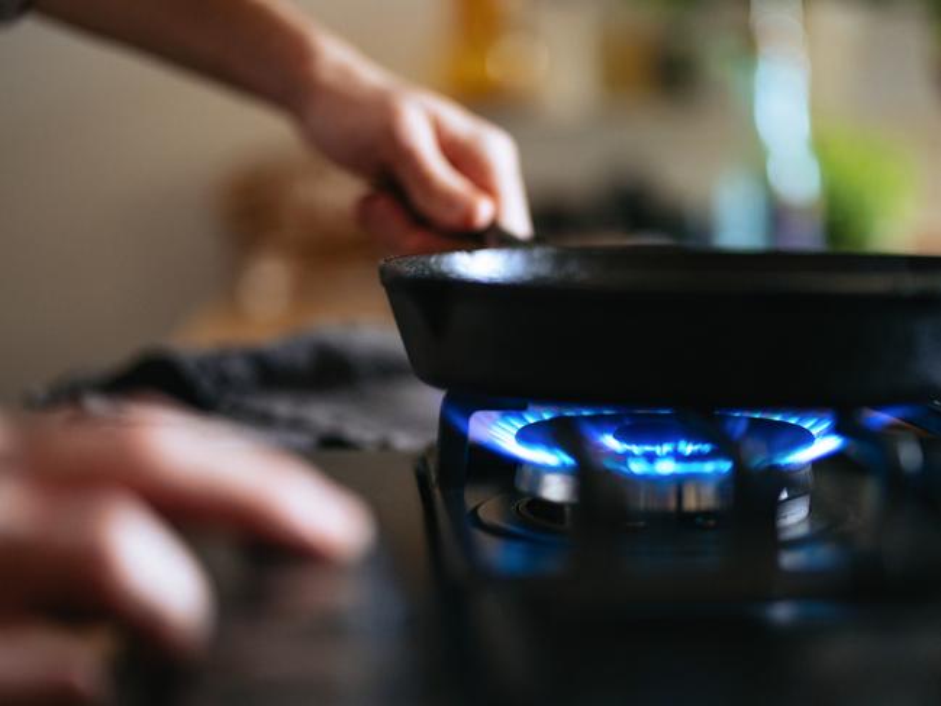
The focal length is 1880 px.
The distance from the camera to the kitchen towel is one thousand one hundred forty-seven millimetres.
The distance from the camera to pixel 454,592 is seven hundred nineteen millimetres.
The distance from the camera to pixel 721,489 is eight hundred one millimetres.
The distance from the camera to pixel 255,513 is six hundred sixty-eight millimetres.
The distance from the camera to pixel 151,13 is one thousand two hundred twenty-four millimetres.
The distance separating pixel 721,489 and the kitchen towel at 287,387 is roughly four hundred eleven millimetres.
